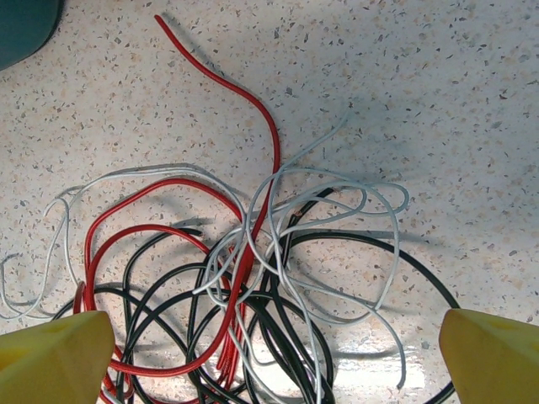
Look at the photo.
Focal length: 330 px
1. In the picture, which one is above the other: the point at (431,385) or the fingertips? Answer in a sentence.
The fingertips appear above the point at (431,385) in the picture.
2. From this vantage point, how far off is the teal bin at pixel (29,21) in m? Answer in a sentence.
Measured from the camera, the teal bin is 0.185 m away.
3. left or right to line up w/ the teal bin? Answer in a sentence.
Measured against the claw, the teal bin lies left.
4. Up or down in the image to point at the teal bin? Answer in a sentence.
To face the teal bin head-on, the arm should shift in its camera frame up.
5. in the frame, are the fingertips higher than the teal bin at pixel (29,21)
No.
